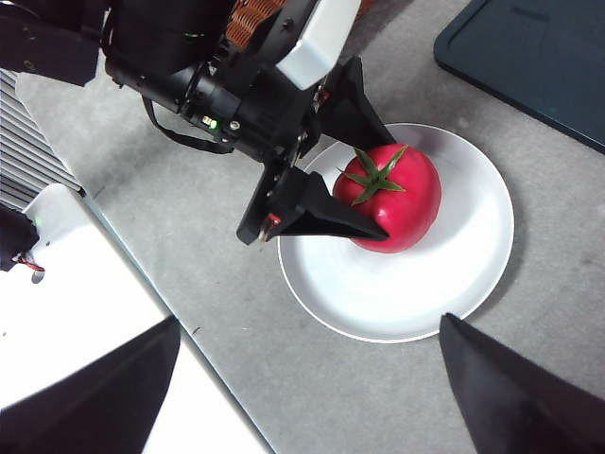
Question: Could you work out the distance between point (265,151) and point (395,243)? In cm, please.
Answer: 11.3 centimetres

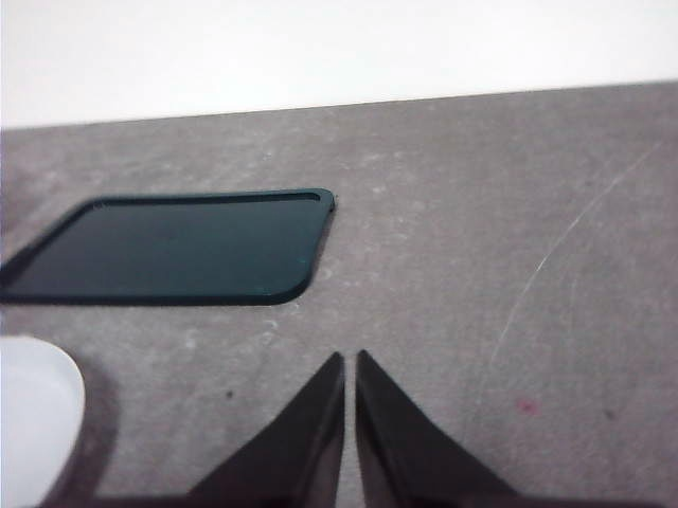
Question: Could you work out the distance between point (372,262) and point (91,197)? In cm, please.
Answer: 34.0 centimetres

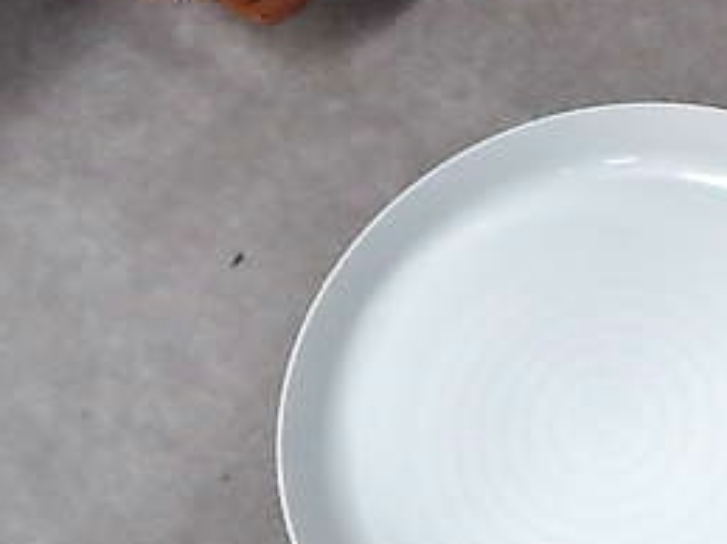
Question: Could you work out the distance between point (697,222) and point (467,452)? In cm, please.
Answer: 9.3 centimetres

